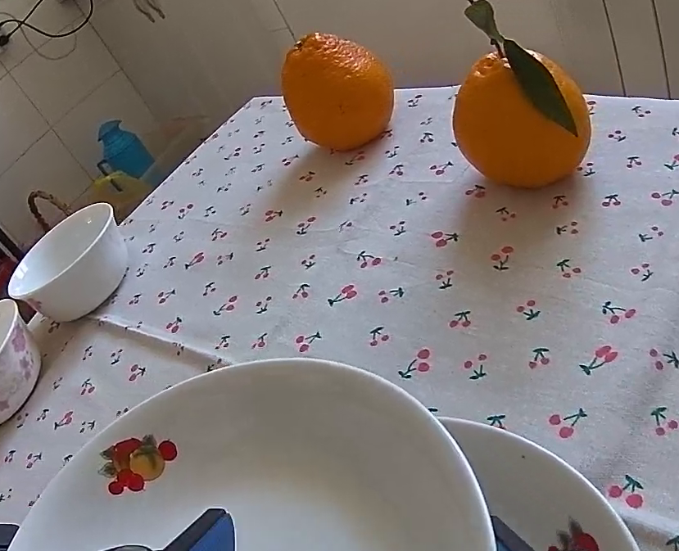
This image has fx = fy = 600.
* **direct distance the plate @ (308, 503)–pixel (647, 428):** 13.8 centimetres
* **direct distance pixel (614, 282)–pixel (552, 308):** 3.4 centimetres
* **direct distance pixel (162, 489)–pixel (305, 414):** 5.7 centimetres
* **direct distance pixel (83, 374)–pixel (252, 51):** 127.2 centimetres
